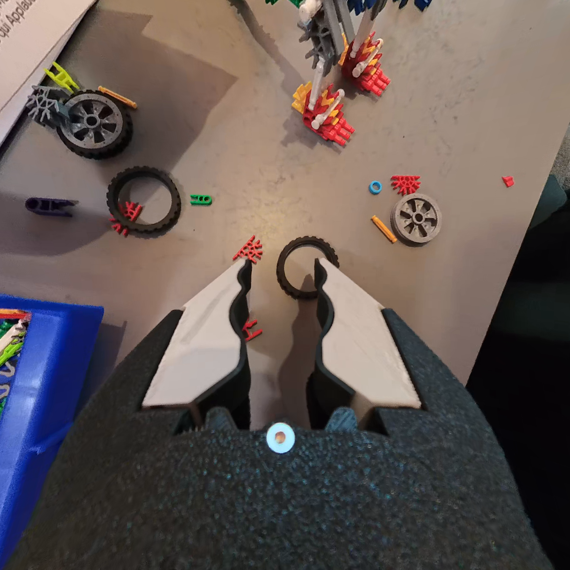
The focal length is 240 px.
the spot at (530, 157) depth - 8 in
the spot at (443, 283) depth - 7 in
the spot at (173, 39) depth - 7 in
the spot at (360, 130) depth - 7 in
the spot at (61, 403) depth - 5 in
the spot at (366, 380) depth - 3 in
